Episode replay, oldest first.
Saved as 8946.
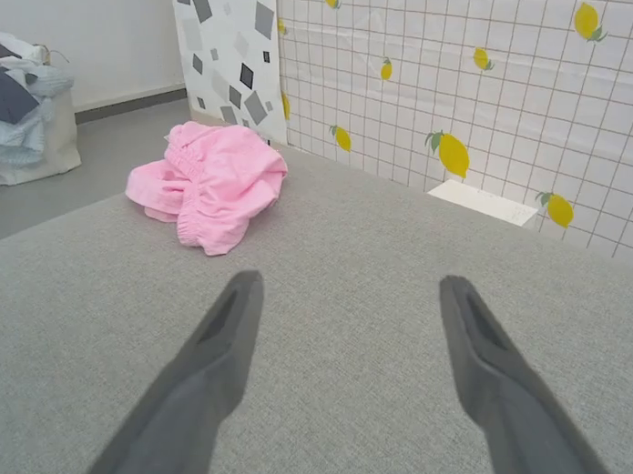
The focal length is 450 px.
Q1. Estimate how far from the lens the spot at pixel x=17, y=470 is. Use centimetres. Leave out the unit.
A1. 26.7

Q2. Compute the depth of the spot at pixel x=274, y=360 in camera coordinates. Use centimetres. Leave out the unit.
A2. 30.7

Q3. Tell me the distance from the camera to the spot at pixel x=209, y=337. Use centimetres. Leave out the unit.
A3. 8.9

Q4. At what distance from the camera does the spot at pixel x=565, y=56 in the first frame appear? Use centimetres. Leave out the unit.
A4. 78.9

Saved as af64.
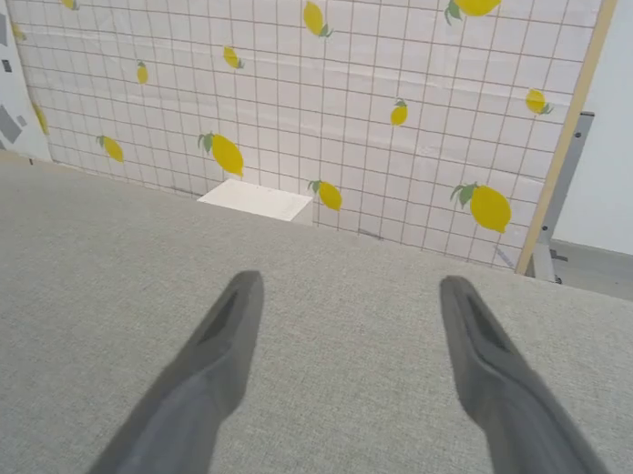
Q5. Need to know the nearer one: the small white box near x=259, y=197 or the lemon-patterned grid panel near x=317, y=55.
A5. lemon-patterned grid panel

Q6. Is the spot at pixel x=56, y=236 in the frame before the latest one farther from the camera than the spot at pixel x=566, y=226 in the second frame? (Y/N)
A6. N.

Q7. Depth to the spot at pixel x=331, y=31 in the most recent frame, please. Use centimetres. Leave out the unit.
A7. 82.9

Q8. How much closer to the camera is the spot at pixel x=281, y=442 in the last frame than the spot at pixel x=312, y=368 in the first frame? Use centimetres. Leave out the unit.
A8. 5.9

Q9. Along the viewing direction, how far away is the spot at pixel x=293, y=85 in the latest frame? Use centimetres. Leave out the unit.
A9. 90.8

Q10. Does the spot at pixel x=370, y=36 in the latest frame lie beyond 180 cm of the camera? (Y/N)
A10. N.

